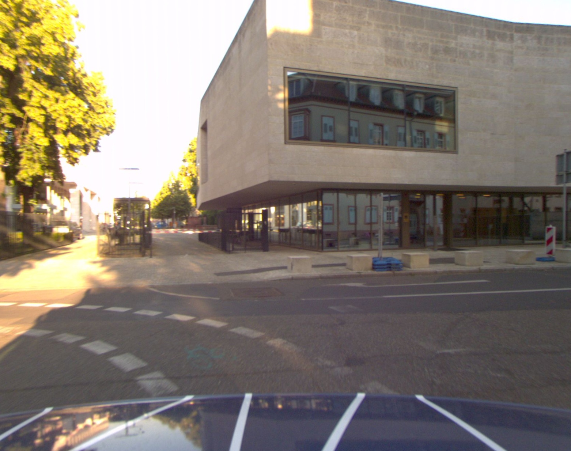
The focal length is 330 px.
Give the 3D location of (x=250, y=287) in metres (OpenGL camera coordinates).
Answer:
(-1.06, -1.74, -9.39)

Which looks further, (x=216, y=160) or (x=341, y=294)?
(x=216, y=160)

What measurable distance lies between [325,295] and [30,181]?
1933 cm

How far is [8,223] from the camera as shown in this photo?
13416mm

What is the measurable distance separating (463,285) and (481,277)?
1.86 m

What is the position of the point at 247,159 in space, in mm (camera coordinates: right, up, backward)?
(-1489, 2449, -12325)

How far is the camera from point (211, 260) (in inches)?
556

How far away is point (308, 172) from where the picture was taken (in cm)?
1274

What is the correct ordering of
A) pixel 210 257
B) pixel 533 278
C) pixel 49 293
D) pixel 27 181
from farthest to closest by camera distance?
pixel 27 181 > pixel 210 257 > pixel 533 278 > pixel 49 293

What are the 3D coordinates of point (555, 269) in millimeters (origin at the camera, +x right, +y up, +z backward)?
(8835, -1471, -12163)

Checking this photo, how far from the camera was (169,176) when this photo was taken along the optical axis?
56404 millimetres

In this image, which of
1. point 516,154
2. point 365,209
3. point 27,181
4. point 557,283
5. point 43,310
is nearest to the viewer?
point 43,310

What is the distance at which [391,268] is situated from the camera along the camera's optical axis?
1084 centimetres

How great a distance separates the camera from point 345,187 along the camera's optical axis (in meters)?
13.8

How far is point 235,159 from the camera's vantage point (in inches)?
627

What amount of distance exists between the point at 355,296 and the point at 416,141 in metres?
27.3

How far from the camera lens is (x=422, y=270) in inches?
447

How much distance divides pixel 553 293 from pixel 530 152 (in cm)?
1059

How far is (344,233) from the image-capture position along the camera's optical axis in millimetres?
33221

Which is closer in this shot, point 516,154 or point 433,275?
point 433,275

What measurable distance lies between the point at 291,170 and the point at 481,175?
907 centimetres

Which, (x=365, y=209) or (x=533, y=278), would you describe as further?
(x=365, y=209)

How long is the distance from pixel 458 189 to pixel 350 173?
621 cm
